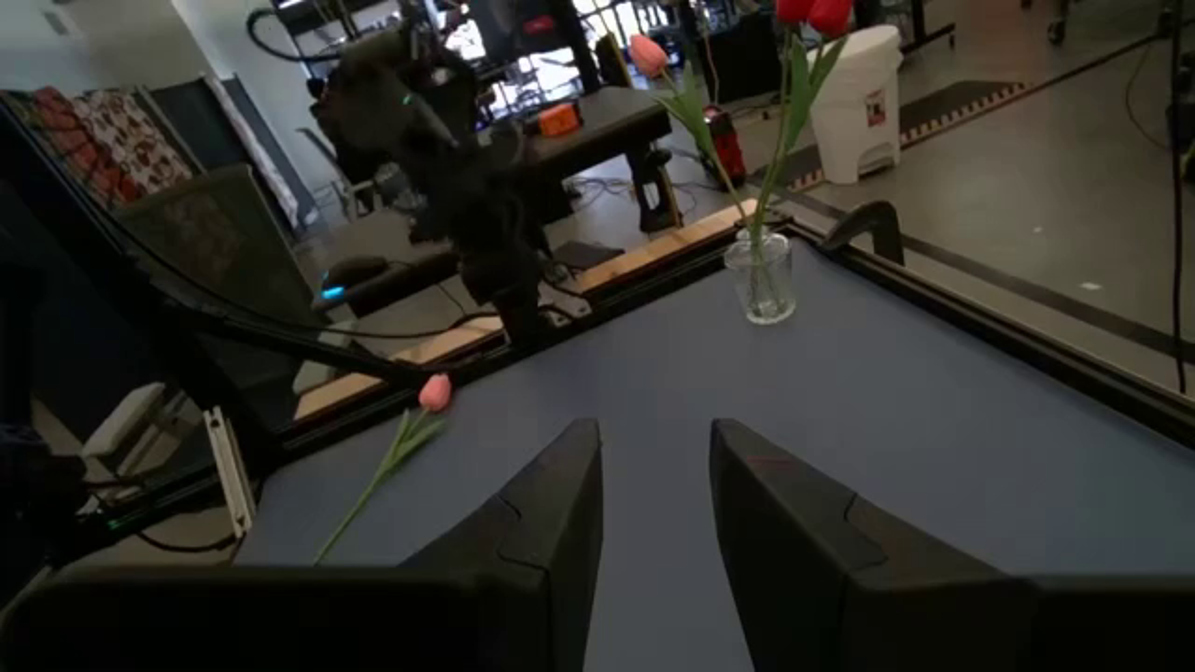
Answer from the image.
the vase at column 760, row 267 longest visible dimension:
83 mm
